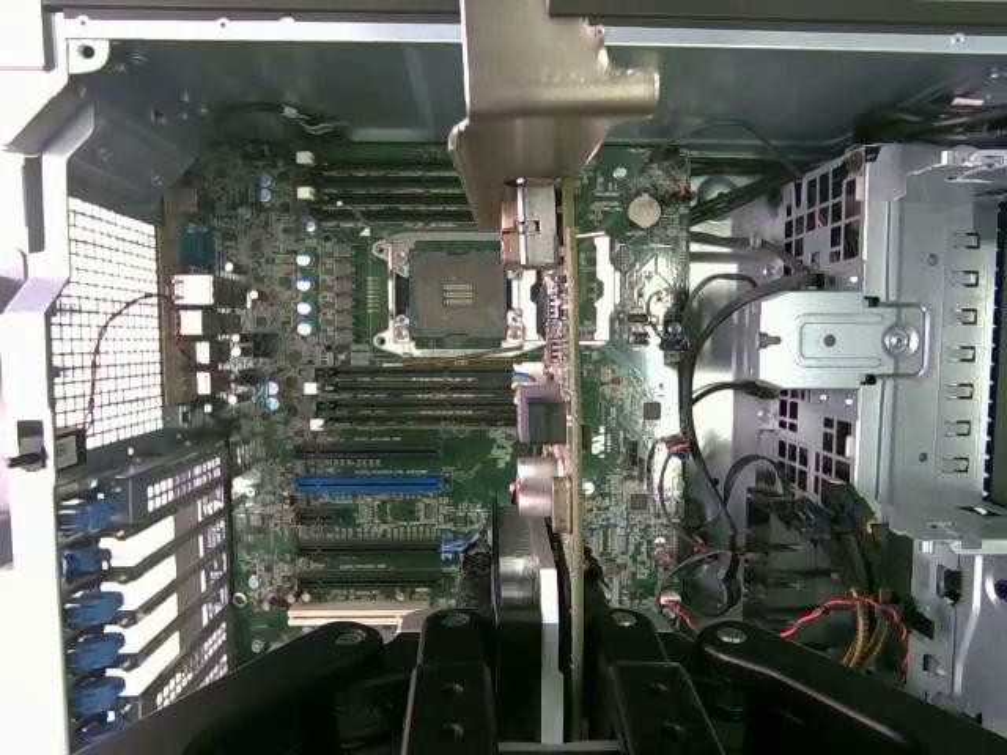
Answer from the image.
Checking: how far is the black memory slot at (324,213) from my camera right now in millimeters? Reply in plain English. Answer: The black memory slot at (324,213) lies at roughly 372 mm from the camera.
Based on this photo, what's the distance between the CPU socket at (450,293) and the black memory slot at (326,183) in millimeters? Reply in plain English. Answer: The direct distance between the CPU socket at (450,293) and the black memory slot at (326,183) works out to 98 mm.
